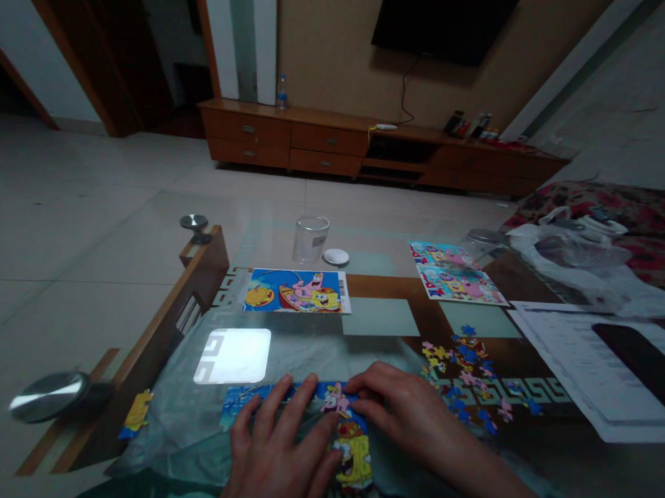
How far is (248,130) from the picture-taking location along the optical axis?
1240 millimetres

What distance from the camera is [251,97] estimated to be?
4.490 ft

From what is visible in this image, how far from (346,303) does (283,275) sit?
0.404ft

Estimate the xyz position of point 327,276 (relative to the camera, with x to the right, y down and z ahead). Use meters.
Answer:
(-0.008, 0.065, 0.405)

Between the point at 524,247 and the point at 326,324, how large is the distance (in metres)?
0.526

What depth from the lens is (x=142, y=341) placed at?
34.7 cm

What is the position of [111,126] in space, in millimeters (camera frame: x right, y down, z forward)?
(-1594, -1176, 1554)

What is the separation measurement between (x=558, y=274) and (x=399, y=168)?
1351 mm

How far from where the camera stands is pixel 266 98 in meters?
1.375

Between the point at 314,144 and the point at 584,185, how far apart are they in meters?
1.271

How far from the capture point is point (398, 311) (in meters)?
0.372

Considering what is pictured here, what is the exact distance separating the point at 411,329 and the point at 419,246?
25.2 cm

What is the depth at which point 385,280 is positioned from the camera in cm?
104.3

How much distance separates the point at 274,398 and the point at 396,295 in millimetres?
650

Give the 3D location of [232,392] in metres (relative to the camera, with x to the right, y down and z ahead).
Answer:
(-0.111, 0.210, 0.251)

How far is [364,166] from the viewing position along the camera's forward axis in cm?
148.9

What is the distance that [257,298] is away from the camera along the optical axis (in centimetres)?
34.7

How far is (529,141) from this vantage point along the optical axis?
5.356 feet
